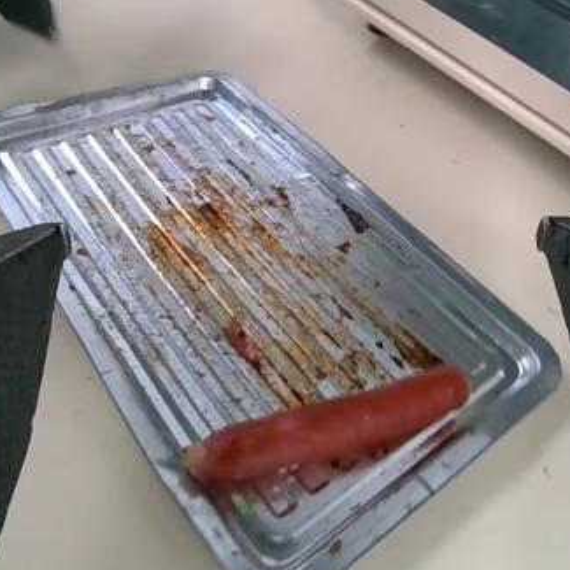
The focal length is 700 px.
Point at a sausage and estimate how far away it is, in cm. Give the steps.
Pixel: (360, 423)
Opposite edges: (188, 471), (471, 389)
Size in the image = sqrt((471 - 188)^2 + (471 - 389)^2) = 295 px
True size: about 9.6 cm
Depth = focal length * true size / size in the image = 700 * 9.6 / 295 = 22.8 cm
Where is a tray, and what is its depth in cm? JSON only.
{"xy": [207, 216], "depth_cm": 31.1}
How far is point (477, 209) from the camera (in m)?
0.33
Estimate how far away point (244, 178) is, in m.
0.33
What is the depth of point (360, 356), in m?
0.26
